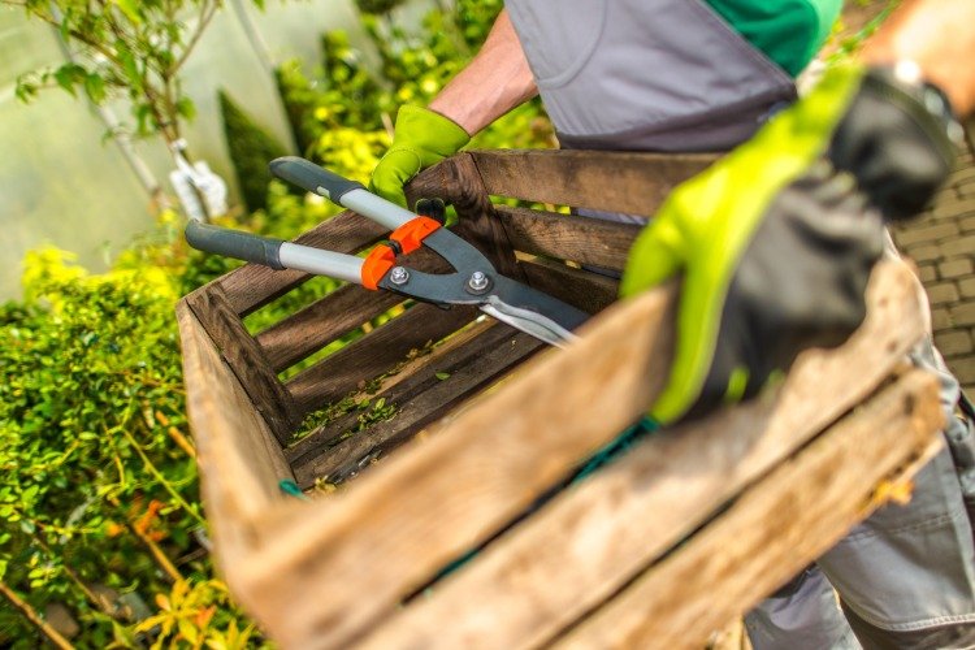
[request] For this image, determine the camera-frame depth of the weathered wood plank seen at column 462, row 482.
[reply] approximately 568 mm
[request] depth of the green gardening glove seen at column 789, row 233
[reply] approximately 566 mm
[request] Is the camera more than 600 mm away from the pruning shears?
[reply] yes
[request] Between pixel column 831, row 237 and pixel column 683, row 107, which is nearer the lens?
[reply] pixel column 831, row 237
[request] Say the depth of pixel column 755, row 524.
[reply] approximately 638 mm
